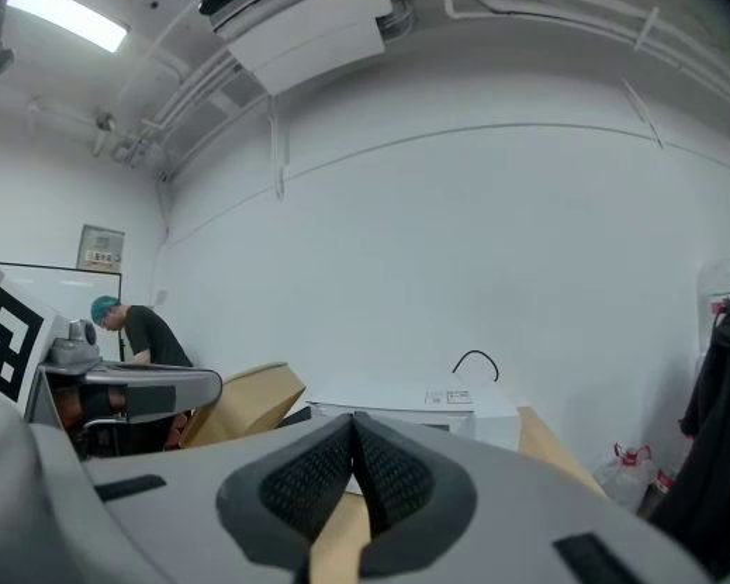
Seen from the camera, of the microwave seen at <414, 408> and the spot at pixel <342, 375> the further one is the spot at pixel <342, 375>.
